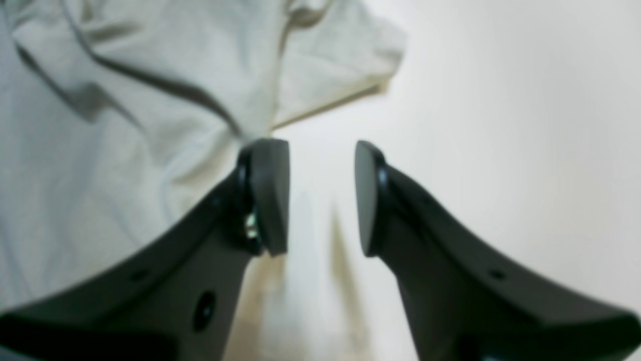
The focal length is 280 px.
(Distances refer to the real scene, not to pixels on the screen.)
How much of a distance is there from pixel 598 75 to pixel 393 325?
20.2cm

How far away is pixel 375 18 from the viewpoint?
159mm

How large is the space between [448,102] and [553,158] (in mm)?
77

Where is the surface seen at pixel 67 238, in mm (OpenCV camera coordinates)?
(-147, 33, 157)

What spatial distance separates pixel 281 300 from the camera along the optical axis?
0.171 meters

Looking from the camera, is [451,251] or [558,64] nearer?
[451,251]

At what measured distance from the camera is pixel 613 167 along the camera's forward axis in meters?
0.175

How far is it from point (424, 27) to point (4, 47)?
243mm

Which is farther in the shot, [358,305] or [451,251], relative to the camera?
[358,305]

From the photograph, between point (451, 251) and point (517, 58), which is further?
point (517, 58)

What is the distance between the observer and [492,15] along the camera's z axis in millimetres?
161

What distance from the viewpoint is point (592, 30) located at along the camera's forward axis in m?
0.165

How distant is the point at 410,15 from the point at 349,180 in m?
0.103

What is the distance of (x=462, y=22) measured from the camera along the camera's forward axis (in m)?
0.161

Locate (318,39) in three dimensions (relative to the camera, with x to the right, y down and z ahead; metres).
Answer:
(-0.002, -0.084, 0.163)

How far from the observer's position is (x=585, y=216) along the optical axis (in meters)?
0.177

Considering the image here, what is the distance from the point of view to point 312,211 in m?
0.167

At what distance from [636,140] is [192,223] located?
0.261 meters

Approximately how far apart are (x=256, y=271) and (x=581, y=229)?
0.212 m

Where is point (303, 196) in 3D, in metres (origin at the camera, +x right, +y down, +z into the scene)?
(-0.011, 0.009, 0.166)

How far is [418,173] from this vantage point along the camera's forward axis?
16.8 cm
